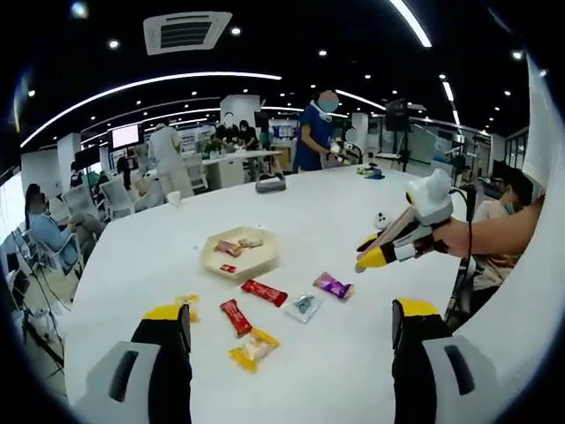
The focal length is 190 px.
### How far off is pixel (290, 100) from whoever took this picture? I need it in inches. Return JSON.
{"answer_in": 214}

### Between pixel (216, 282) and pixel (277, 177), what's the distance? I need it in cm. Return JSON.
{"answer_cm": 76}

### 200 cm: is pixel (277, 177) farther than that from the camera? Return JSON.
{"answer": false}

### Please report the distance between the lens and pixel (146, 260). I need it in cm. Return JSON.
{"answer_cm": 45}

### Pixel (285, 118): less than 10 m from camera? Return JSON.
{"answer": true}

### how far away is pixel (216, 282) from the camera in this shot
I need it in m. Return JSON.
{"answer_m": 0.39}

